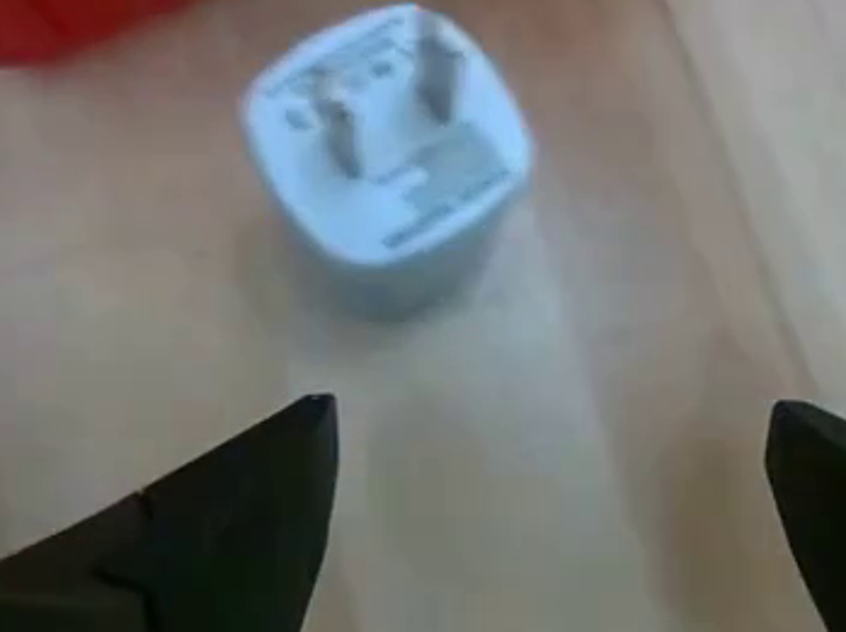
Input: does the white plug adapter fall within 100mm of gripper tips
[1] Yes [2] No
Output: [1] Yes
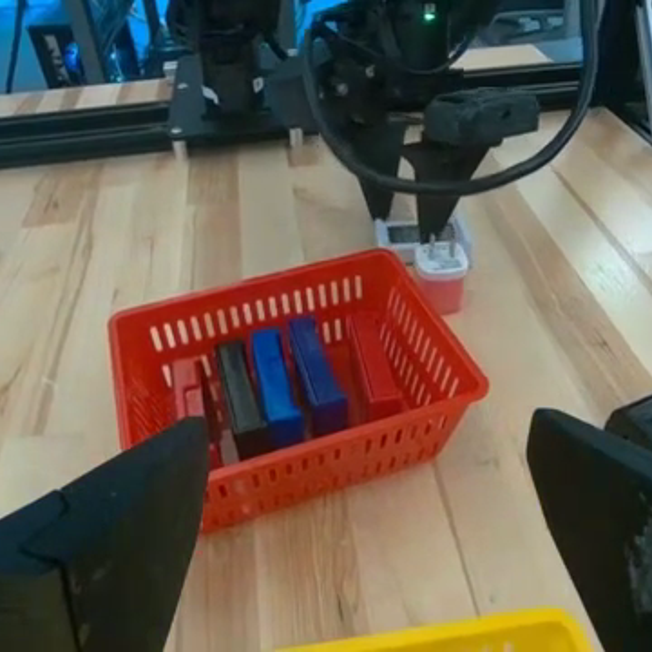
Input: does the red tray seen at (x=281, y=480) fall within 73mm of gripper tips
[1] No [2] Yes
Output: [1] No
